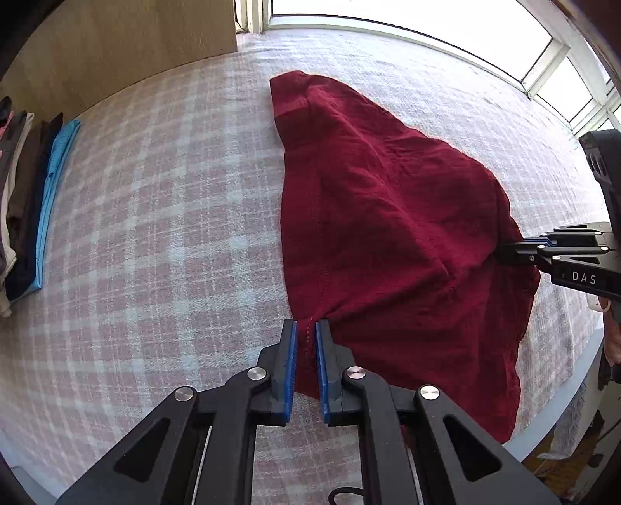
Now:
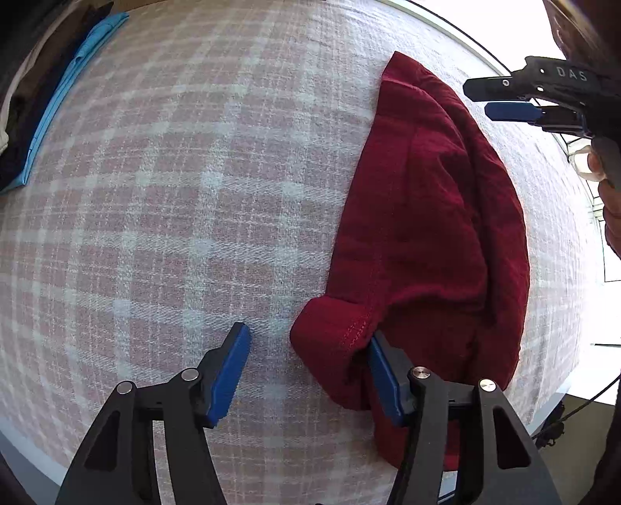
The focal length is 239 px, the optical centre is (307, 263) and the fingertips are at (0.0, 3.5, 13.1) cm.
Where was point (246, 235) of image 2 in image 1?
[211, 289]
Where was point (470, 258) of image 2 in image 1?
[399, 245]
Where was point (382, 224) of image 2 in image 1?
[314, 245]
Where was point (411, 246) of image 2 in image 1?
[343, 255]
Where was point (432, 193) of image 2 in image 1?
[348, 199]
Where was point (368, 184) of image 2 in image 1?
[293, 215]
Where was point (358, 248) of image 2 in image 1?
[300, 272]
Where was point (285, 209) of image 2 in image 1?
[236, 260]
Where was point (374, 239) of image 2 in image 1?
[312, 259]
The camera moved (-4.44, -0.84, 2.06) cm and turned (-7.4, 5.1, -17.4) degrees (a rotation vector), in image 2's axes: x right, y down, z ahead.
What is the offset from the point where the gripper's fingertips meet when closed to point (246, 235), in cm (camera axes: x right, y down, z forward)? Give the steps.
Same point in image 1: (211, 289)
Lens distortion: too large to triangulate
Depth by eye ≈ 12.4 cm
Right of the camera = (x − centre x) × depth ÷ focal length = (246 − 307) × 12.4 ÷ 239 = -3.2 cm
Down from the camera = (y − centre y) × depth ÷ focal length = (235 − 263) × 12.4 ÷ 239 = -1.5 cm
From the fingertips = (right, down, depth) − fingertips = (-3.2, -1.5, 12.4) − (0.0, 3.5, 13.1) = (-3.2, -5.0, -0.7) cm
Would closing now pinch that exact spot? no
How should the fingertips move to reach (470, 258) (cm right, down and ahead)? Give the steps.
Same point in image 1: (399, 245)
Lens distortion: too large to triangulate
Depth by eye ≈ 11.1 cm
Right of the camera ≈ 9.1 cm
Down from the camera ≈ -0.3 cm
From the fingertips = (right, down, depth) − fingertips = (9.1, -0.3, 11.1) − (0.0, 3.5, 13.1) = (9.1, -3.8, -2.0) cm
Would closing now pinch that exact spot? no
